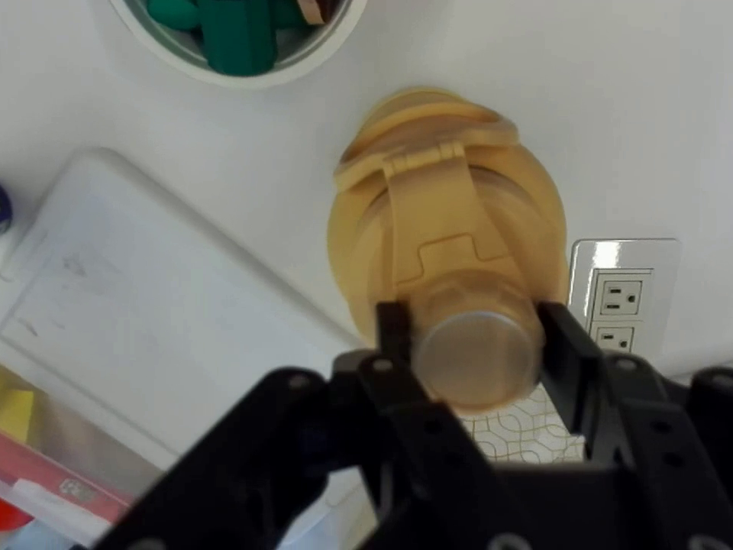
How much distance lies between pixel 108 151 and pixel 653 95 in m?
0.365

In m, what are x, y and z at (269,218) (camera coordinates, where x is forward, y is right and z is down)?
(0.401, -0.070, -0.041)

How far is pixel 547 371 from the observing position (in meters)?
0.155

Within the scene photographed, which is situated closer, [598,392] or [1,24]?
[598,392]

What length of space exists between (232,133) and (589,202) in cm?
25.0

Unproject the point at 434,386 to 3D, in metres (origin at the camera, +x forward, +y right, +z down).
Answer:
(0.144, 0.018, 0.029)

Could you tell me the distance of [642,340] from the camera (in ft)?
1.404

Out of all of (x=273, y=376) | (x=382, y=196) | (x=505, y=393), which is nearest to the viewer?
(x=273, y=376)

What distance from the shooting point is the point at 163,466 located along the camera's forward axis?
47.9 centimetres

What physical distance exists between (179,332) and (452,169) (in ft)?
1.094

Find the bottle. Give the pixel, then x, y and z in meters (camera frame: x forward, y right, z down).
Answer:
(447, 206), at (0.149, 0.021, -0.018)

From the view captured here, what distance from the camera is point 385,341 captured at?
0.141m

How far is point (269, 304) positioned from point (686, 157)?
1.003ft

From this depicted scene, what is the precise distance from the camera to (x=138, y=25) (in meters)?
0.303

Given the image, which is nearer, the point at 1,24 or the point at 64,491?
the point at 1,24

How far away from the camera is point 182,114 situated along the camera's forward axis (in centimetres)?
37.6

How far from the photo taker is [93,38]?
0.361 meters

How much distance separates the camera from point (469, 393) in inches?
5.74
